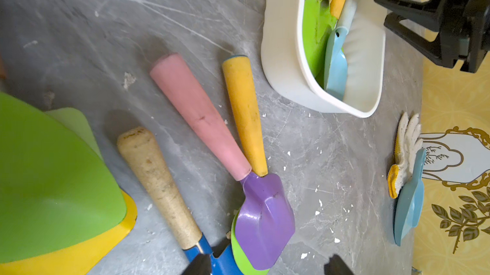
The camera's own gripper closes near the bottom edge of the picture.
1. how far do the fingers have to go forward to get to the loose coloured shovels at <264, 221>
8.2 centimetres ahead.
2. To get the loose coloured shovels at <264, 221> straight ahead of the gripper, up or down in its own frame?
It's down.
